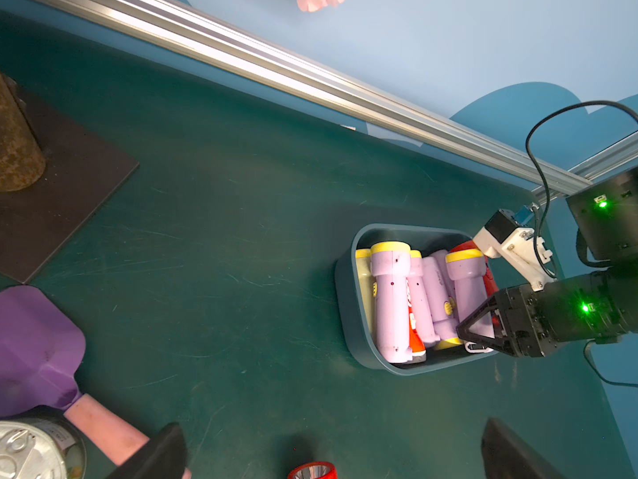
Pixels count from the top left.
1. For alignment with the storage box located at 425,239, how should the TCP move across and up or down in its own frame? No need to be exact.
right 0.13 metres; down 0.09 metres
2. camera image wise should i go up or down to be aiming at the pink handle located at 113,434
down
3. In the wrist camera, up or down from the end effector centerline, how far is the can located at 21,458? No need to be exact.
down 0.09 metres
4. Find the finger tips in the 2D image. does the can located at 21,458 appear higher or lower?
lower
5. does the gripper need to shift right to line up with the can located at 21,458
no
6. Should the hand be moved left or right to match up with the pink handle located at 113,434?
left
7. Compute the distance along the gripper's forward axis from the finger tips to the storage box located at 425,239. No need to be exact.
0.32 metres
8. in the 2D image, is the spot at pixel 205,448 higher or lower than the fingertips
lower
